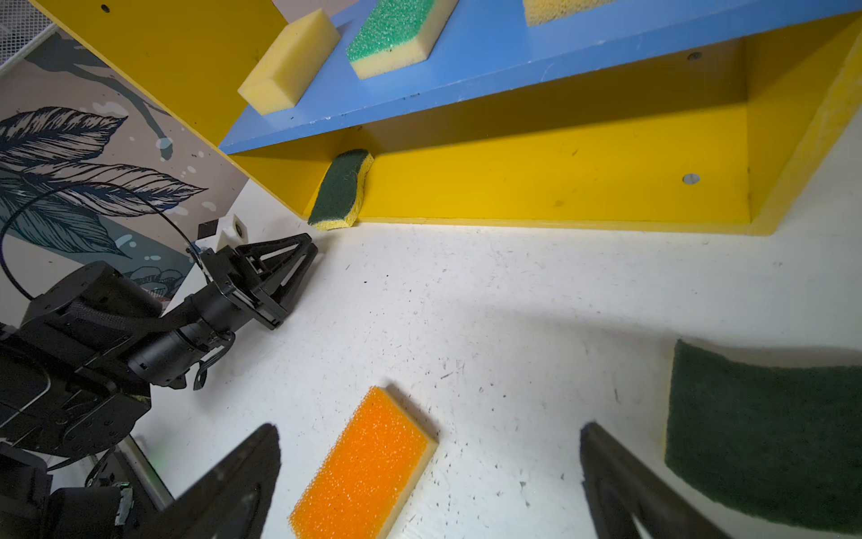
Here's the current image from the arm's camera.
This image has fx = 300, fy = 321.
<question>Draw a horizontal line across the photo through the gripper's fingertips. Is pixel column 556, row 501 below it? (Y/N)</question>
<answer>Y</answer>
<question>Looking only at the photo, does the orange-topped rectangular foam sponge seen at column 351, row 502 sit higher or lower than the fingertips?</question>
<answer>Lower</answer>
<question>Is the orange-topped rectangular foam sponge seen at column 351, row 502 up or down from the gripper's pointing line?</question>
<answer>Down</answer>
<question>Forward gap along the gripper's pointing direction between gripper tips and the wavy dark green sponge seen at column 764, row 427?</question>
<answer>3cm</answer>
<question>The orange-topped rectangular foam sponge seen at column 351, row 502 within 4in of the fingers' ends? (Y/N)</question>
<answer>N</answer>
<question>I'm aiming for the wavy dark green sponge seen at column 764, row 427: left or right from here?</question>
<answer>Right</answer>
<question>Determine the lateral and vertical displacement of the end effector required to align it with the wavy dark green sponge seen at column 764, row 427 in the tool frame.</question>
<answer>Right 16cm, down 4cm</answer>
